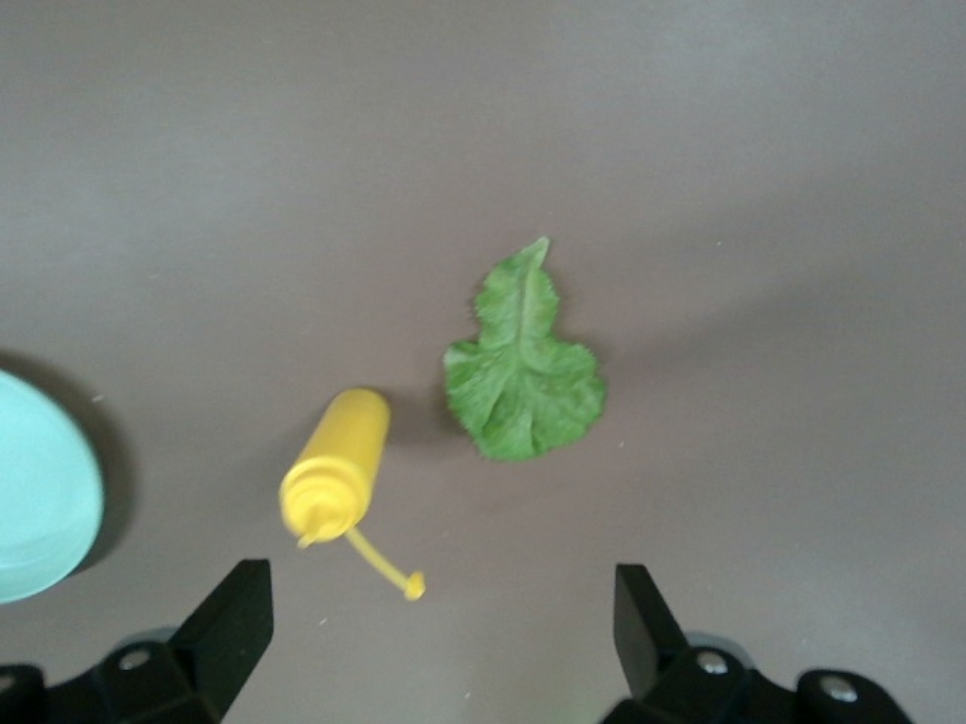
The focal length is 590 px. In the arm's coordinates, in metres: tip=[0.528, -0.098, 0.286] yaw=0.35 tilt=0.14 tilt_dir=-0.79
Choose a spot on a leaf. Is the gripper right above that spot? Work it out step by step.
Leaf: pixel (524, 391)
Going straight down, the gripper lands at: (446, 354)
Error right in the image ≈ 0.058 m
Error up in the image ≈ -0.030 m
Image right, in the arm's axes = (cos(yaw), sin(yaw)) = (cos(0.35), sin(0.35)) = (0.939, 0.343)
Image up, in the arm's axes = (-sin(yaw), cos(yaw)) = (-0.343, 0.939)
Move = error right * image right + error up * image up = 0.058 * (0.939, 0.343) + (-0.030) * (-0.343, 0.939) = (0.065, -0.008) m
Target = tip + move = (0.528, -0.098) + (0.065, -0.008) = (0.593, -0.106) m
Distance to move = sqrt(0.065^2 + (-0.008)^2) = 0.065 m
Lined up (within 0.02 m)? 0.065 >= 0.02, so no
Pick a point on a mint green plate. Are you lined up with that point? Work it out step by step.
Mint green plate: pixel (52, 486)
Going straight down, the gripper lands at: (446, 354)
Error right in the image ≈ -0.305 m
Error up in the image ≈ -0.097 m
Image right, in the arm's axes = (cos(yaw), sin(yaw)) = (cos(0.35), sin(0.35)) = (0.939, 0.343)
Image up, in the arm's axes = (-sin(yaw), cos(yaw)) = (-0.343, 0.939)
Move = error right * image right + error up * image up = -0.305 * (0.939, 0.343) + (-0.097) * (-0.343, 0.939) = (-0.253, -0.196) m
Target = tip + move = (0.528, -0.098) + (-0.253, -0.196) = (0.275, -0.294) m
Distance to move = sqrt((-0.253)^2 + (-0.196)^2) = 0.320 m
Lined up (within 0.02 m)? 0.320 >= 0.02, so no
